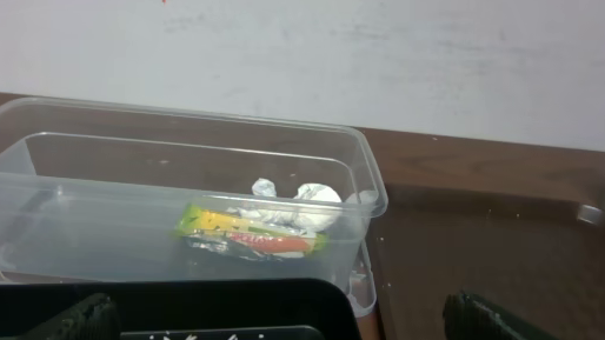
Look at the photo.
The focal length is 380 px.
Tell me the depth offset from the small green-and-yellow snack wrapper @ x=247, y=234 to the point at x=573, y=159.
0.345 meters.
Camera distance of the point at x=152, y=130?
0.365 meters.
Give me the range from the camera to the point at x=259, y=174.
0.382 meters.
